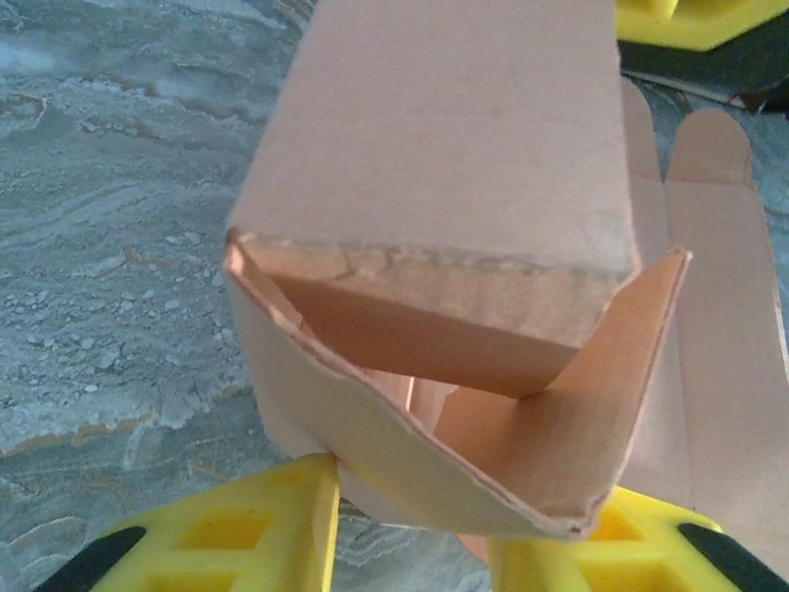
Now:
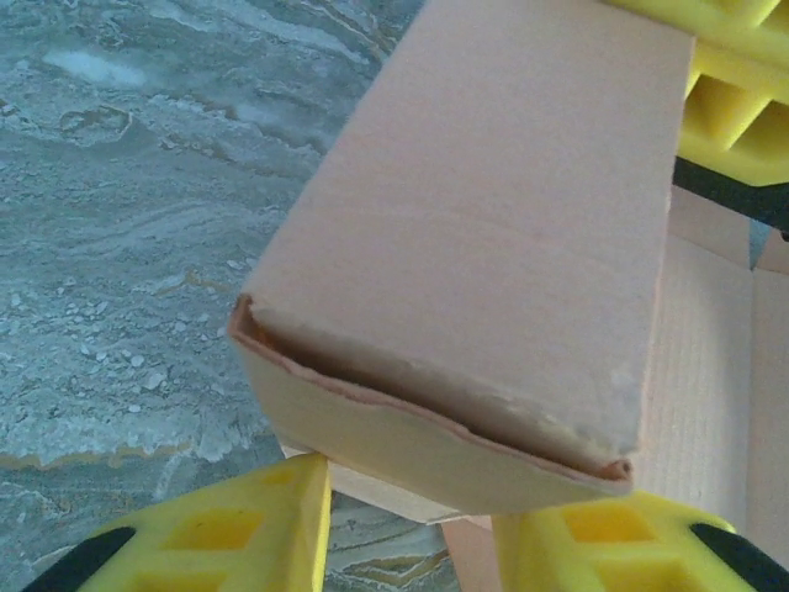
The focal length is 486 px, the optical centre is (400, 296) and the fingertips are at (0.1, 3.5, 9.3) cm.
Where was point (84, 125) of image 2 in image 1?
out of view
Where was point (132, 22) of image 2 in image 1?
[30, 3]
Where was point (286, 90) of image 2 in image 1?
[205, 62]
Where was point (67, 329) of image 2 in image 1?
[9, 321]
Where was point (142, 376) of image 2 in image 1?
[94, 357]
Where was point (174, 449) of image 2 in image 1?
[136, 421]
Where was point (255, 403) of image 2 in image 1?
[212, 368]
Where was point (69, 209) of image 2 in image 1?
out of view
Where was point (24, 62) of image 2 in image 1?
out of view
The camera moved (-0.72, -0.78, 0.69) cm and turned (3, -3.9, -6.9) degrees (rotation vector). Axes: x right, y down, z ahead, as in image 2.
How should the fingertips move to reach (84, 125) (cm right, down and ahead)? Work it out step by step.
Match in image 1: out of view, so can't triangulate
Depth ≈ 16.2 cm
Right of the camera ≈ -10.7 cm
Down from the camera ≈ -5.8 cm
Offset = (right, down, depth) − fingertips = (-10.7, -5.8, 16.2) − (0.1, 3.5, 9.3) = (-10.8, -9.3, 6.9) cm
Between the fingers? no
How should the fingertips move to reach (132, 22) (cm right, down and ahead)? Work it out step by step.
Match in image 1: (30, 3)
Lens distortion: small, but the point shifts too little to triangulate reliably
Depth ≈ 18.5 cm
Right of the camera ≈ -10.4 cm
Down from the camera ≈ -10.6 cm
Offset = (right, down, depth) − fingertips = (-10.4, -10.6, 18.5) − (0.1, 3.5, 9.3) = (-10.5, -14.1, 9.2) cm
Between the fingers? no
